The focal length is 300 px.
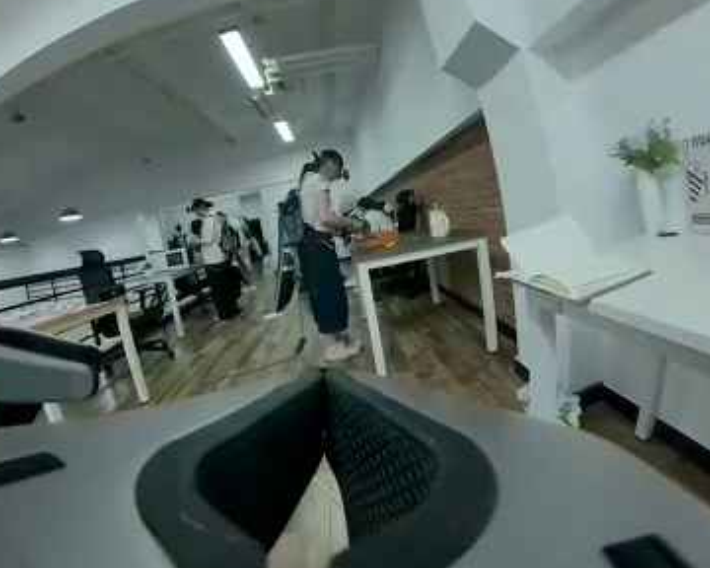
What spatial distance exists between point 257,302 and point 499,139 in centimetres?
392.7

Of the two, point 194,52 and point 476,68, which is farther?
point 194,52

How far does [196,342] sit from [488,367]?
2803 millimetres

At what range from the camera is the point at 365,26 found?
255.9 centimetres

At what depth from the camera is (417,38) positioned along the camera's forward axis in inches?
69.94

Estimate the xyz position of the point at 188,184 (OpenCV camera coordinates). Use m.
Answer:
(-2.993, -1.709, 4.620)

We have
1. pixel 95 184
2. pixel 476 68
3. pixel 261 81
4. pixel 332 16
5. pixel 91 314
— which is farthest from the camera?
pixel 95 184

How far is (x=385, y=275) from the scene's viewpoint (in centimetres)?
396.3

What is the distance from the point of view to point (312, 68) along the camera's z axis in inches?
112.45

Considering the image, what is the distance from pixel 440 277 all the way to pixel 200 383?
96.63 inches

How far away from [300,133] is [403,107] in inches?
113.10

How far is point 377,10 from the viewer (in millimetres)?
2293

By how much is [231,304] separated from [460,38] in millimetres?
3821

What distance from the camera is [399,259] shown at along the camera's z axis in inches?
65.39

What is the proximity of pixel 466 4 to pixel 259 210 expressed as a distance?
15.297ft

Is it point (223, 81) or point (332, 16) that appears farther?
point (223, 81)

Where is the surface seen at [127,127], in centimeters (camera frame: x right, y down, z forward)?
(-375.8, -244.8, 361.0)

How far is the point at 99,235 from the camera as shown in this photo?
15.025 feet

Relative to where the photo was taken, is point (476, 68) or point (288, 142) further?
point (288, 142)

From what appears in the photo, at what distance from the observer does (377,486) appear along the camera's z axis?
85 millimetres

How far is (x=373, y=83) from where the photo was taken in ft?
10.89

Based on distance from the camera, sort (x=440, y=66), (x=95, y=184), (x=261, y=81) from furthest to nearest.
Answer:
(x=95, y=184)
(x=261, y=81)
(x=440, y=66)

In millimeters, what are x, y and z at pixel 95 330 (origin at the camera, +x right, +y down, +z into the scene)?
(-2813, 642, 2638)
